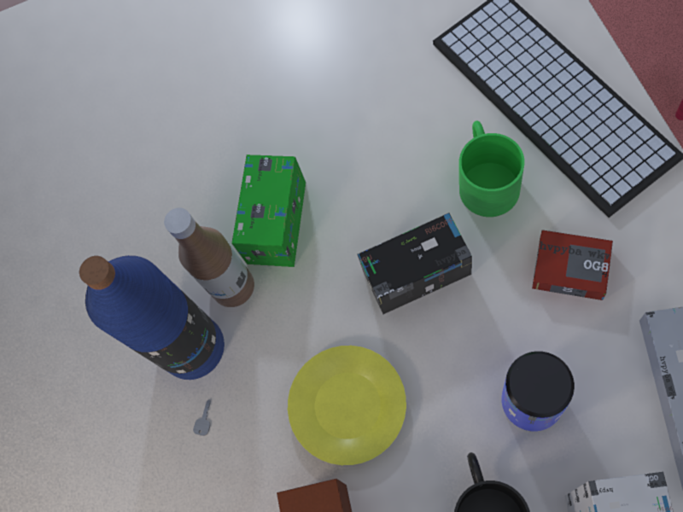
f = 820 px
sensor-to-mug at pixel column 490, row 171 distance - 1109 millimetres
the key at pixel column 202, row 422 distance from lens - 1044 millimetres
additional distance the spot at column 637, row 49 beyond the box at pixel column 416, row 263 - 933 millimetres
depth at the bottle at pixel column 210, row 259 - 956 millimetres
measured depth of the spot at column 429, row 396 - 1020 millimetres
